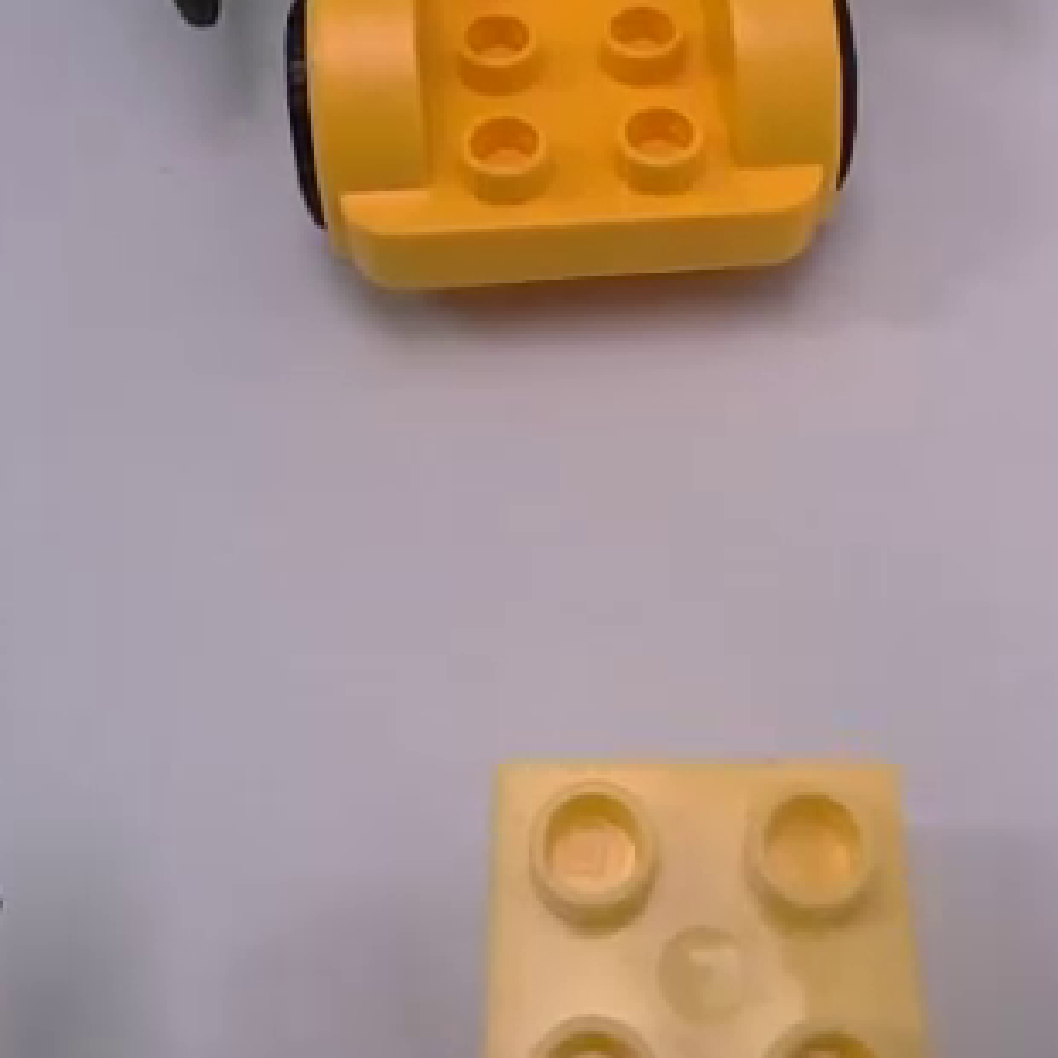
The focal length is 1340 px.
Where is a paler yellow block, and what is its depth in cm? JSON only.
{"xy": [701, 950], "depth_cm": 9.6}
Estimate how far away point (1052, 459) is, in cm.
14.5
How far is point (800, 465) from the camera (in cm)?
14.4
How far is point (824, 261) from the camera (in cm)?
16.0
